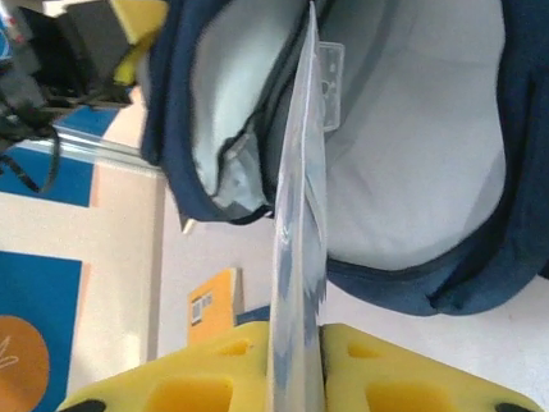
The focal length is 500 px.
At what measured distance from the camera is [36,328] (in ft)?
2.78

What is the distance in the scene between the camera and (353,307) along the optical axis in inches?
19.44

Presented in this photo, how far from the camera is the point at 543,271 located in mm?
332

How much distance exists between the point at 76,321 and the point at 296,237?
2.931 feet

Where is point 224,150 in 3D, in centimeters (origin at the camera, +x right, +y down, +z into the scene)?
(-3.1, -3.5, 31.1)

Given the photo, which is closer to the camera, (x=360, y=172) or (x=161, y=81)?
(x=161, y=81)

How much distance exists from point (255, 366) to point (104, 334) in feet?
2.97

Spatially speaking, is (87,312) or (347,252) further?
(87,312)

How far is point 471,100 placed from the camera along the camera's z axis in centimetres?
33.5

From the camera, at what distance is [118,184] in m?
1.03

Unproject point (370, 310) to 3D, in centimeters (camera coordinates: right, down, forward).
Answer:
(9.0, 9.7, 47.5)

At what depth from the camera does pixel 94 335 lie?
0.90 metres

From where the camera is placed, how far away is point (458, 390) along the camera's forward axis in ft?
0.22

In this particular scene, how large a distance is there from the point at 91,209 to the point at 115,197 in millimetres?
56

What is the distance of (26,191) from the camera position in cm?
92.1

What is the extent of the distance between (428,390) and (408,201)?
0.982ft

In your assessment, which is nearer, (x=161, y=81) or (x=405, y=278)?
(x=161, y=81)

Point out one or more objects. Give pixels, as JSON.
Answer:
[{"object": "flat white packet", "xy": [297, 193]}]
